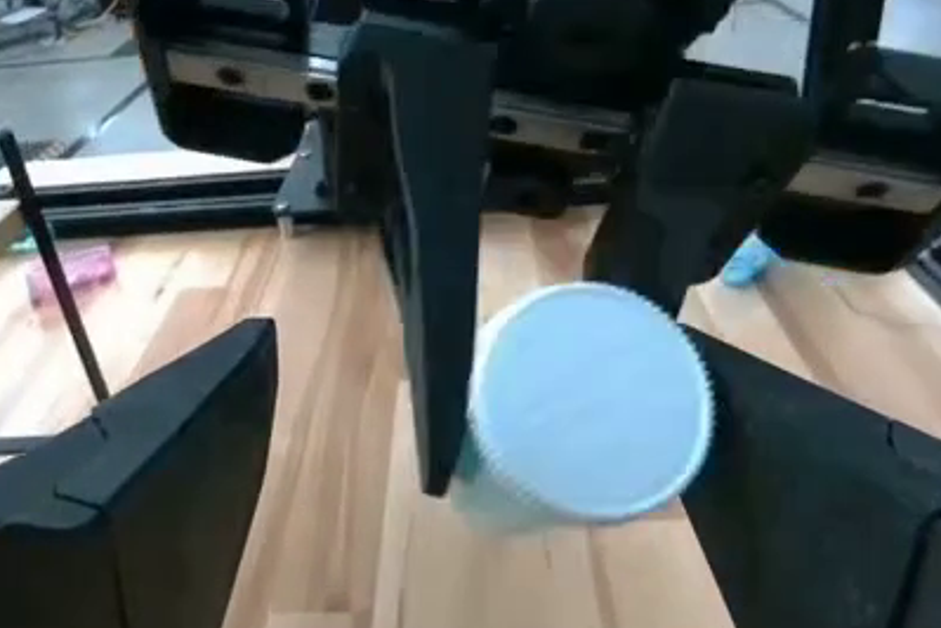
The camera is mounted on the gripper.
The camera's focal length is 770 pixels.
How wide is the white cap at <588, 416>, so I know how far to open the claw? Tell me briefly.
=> A grasp on the white cap at <588, 416> requires a jaw opening of about 1.1 in.
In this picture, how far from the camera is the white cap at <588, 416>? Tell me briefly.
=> From the viewpoint of this photo, the white cap at <588, 416> is 3.3 in away.
